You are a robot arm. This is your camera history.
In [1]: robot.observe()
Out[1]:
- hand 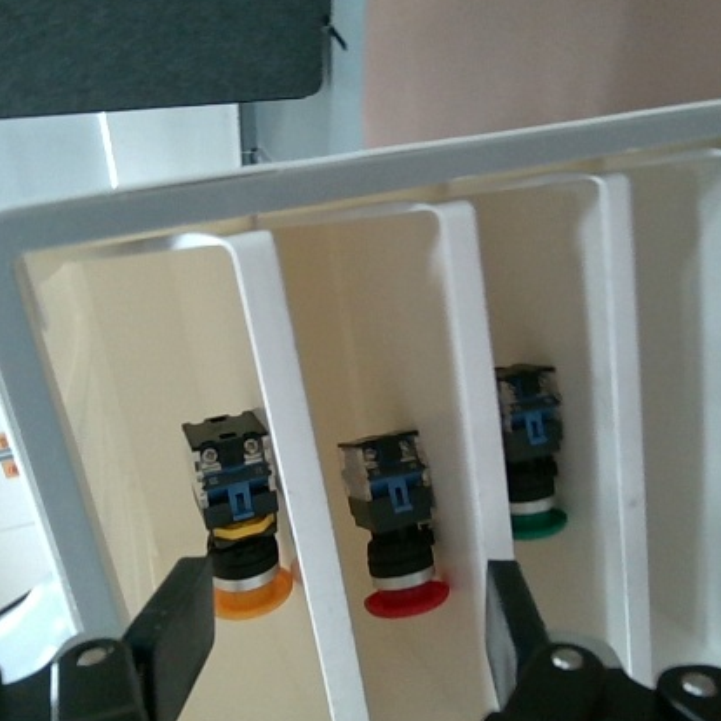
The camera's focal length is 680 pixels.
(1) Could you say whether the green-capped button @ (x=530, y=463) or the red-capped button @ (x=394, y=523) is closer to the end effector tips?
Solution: the red-capped button
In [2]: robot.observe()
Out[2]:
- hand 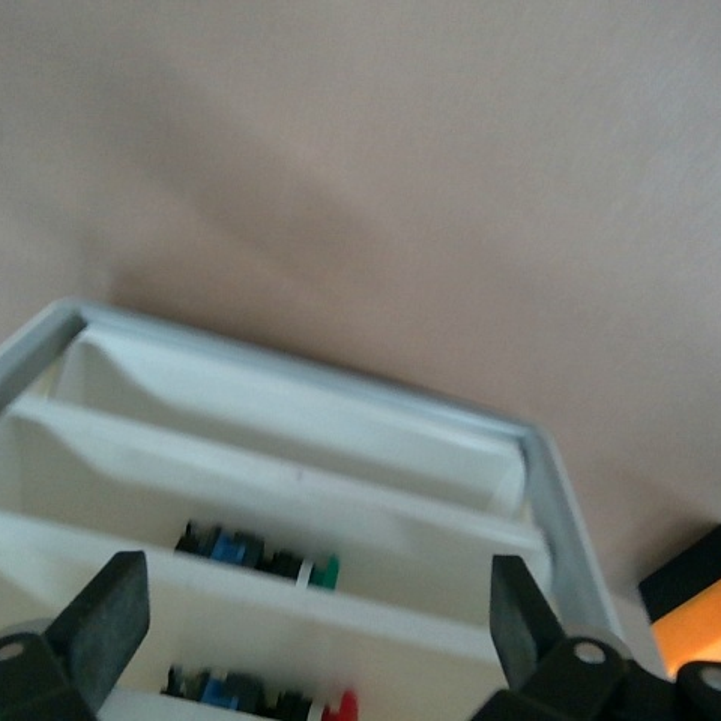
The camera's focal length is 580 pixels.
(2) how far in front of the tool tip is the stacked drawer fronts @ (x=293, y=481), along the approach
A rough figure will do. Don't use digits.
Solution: ten centimetres
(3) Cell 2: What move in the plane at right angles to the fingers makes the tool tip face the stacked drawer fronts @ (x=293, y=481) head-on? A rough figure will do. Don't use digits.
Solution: two centimetres to the left, zero centimetres up
